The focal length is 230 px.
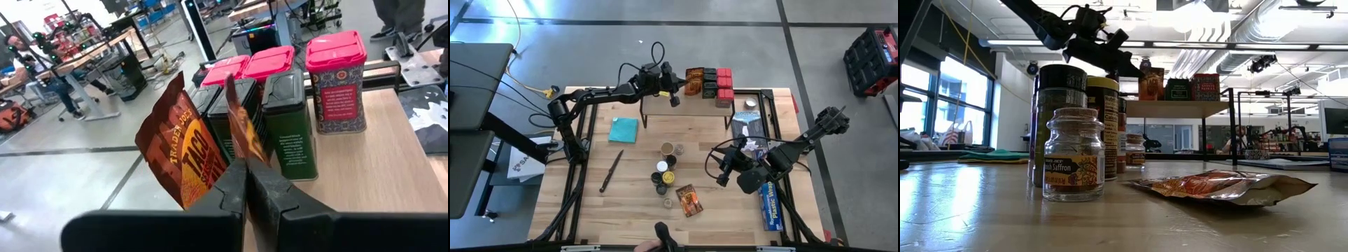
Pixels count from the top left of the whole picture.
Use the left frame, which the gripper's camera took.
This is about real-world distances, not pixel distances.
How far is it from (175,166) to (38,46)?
380.5cm

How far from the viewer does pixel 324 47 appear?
209 mm

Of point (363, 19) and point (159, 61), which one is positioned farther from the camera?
point (159, 61)

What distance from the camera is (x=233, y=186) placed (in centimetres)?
7.3

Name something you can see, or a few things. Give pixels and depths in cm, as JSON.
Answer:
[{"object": "upright taco packet", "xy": [183, 155], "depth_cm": 14.4}]

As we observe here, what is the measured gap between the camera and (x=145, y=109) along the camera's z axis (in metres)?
2.969

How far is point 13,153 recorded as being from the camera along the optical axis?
3300mm

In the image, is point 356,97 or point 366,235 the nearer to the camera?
point 366,235

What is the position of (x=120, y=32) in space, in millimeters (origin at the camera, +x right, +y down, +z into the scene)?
(-1575, -1423, 3363)

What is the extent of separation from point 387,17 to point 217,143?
2.552 meters

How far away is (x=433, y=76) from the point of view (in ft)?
1.394

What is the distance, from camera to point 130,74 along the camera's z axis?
3.392 metres

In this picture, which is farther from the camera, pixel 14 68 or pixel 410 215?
pixel 14 68

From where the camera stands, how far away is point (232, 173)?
0.276ft

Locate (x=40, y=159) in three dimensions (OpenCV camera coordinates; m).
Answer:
(-2.322, 0.407, 2.820)

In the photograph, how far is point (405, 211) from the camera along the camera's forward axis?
0.155m

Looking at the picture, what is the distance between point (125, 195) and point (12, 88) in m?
3.085

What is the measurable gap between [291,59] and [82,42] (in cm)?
361.1
